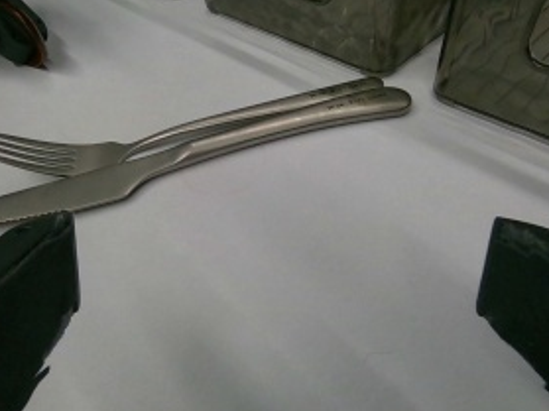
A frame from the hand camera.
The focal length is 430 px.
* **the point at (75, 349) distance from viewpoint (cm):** 13.8
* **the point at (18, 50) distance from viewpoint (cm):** 25.1
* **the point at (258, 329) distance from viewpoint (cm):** 13.9
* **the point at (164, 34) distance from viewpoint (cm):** 27.6
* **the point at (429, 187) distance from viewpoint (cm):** 17.2
